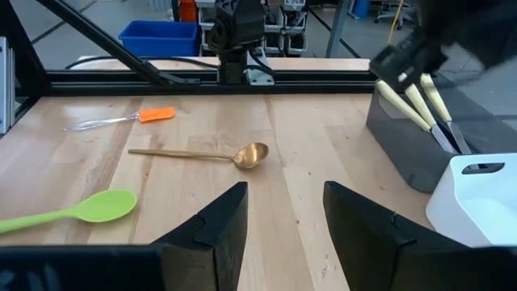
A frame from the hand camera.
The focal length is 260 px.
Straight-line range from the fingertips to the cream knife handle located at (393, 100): 388 millimeters.
